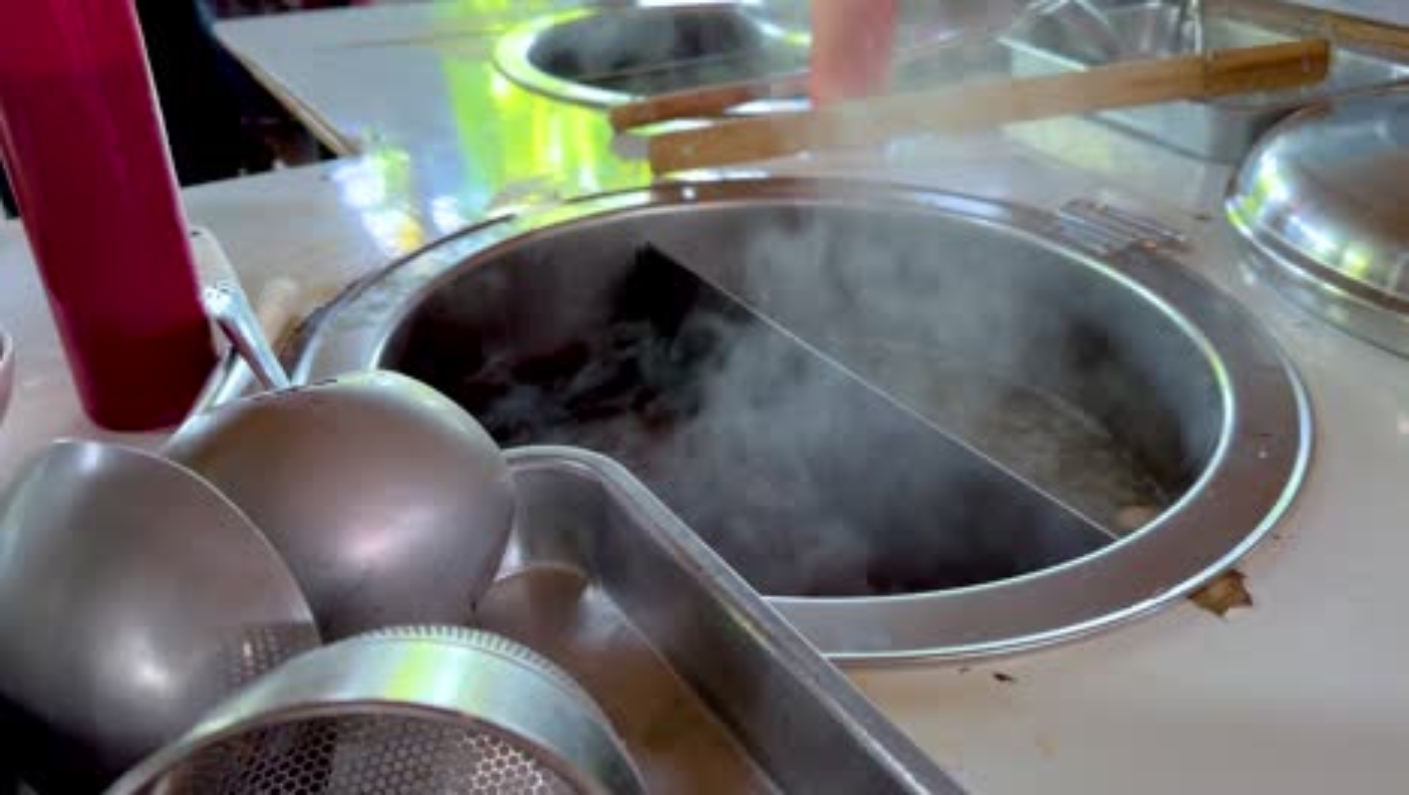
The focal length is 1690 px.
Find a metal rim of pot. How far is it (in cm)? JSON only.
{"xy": [998, 603], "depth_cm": 70.0}
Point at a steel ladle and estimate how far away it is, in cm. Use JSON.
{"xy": [359, 489], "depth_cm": 64.5}
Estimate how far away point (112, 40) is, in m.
0.75
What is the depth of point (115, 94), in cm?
75.7
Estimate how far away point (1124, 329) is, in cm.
96.3
